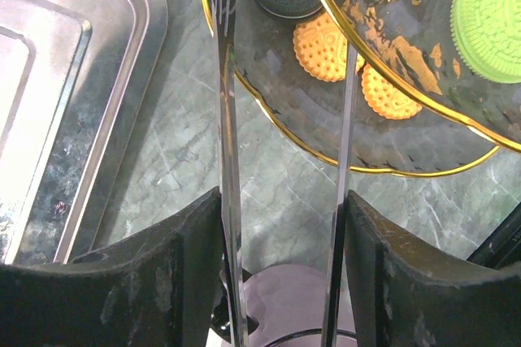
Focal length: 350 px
> If the green treat were perfectly sharp in this shot, would any blur on the orange biscuit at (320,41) come from it being in front of the focus or behind the focus?
behind the focus
> Which direction should the green treat be pushed, away from the camera or toward the camera, so it ends up the same distance from the lens as the orange biscuit?
away from the camera
> Cropping steadily from the left border, which object starts losing pixels first: the green treat or the orange biscuit?
the orange biscuit
> Someone who gets it wrong says the green treat is on which side of the gripper in the camera view, right or left?
left
